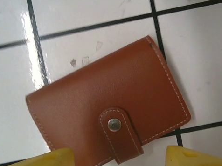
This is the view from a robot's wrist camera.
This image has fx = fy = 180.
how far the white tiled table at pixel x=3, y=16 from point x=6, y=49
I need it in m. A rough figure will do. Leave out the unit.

0.03

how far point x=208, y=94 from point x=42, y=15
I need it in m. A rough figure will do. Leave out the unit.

0.15

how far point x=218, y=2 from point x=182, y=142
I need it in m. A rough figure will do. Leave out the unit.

0.12

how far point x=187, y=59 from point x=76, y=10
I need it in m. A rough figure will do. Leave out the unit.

0.10

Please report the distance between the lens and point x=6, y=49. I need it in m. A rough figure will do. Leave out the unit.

0.16

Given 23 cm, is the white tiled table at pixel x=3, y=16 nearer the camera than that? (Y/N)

Y

